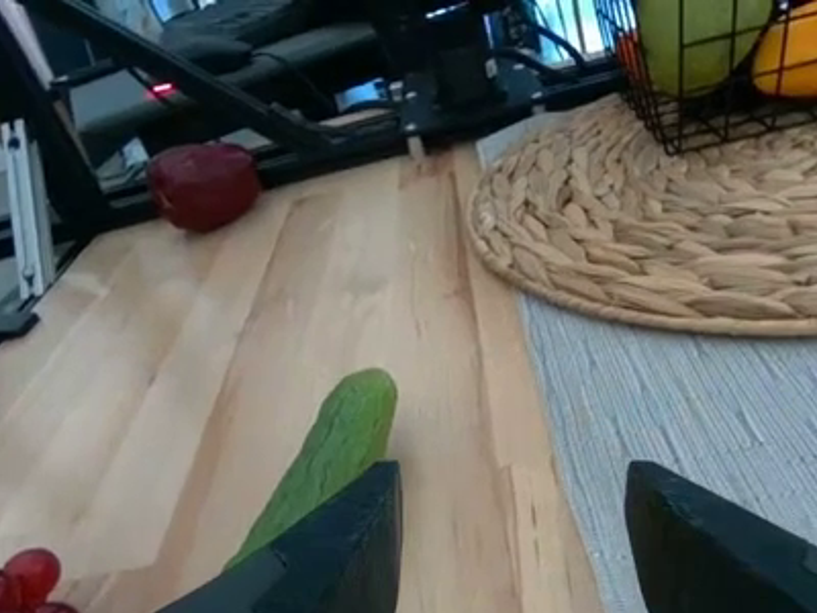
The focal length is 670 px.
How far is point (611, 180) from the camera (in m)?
0.41
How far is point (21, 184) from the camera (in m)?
0.54
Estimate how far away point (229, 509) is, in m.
0.27
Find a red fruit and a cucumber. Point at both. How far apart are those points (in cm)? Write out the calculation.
Red fruit: at (31, 569), depth ≈ 22.5 cm
Cucumber: at (346, 446), depth ≈ 24.0 cm
Difference in the image plane ≈ 11.3 cm
Depth difference = 24.0 − 22.5 = 1.5 cm
Total distance = √(difference in the image plane² + depth difference²) = √(11.3² + 1.5²) = 11.4 cm
